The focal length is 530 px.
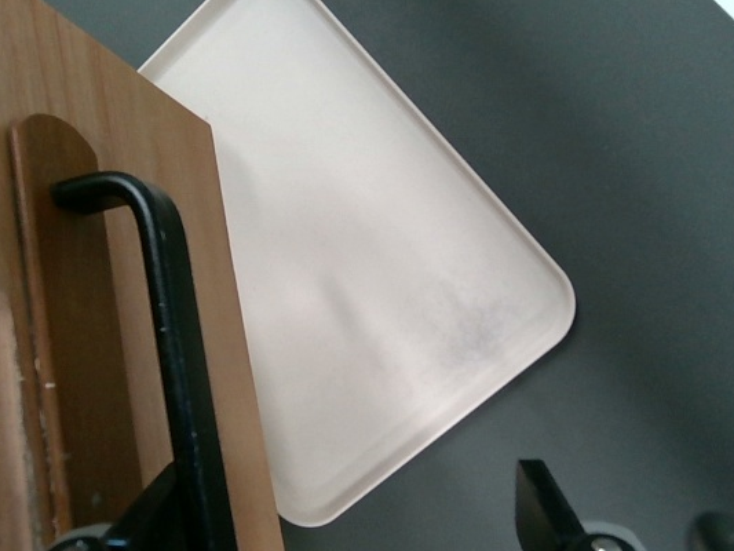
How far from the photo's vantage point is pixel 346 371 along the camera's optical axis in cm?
39.6

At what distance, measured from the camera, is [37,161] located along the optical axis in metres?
0.150

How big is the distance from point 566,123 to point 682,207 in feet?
0.314

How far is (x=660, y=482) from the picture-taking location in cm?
33.6

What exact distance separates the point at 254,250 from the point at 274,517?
0.243 m

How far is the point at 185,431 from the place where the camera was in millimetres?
127

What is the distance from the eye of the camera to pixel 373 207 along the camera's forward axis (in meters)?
0.399

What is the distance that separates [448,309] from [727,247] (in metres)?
0.187

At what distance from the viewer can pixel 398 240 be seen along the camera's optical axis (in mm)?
393

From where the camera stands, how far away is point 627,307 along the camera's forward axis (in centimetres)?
34.8

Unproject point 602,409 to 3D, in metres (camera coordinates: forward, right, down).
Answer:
(0.348, 0.159, 0.090)

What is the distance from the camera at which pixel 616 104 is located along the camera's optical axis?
35.9 cm

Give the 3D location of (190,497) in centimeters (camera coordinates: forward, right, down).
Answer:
(12.7, -4.2, 5.3)

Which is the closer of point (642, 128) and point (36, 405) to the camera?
point (36, 405)

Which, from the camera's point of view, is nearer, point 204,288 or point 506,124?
point 204,288

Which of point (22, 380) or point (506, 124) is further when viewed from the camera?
point (506, 124)

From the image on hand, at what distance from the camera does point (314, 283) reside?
0.408 meters

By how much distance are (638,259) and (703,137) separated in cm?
9.1

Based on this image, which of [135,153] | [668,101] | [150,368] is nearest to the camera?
[150,368]

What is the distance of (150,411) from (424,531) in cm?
27.2

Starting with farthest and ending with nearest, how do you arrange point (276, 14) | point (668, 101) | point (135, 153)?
1. point (276, 14)
2. point (668, 101)
3. point (135, 153)

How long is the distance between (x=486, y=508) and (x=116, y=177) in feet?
1.072

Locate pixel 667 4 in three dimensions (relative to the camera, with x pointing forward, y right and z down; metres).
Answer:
(0.355, 0.204, -0.185)
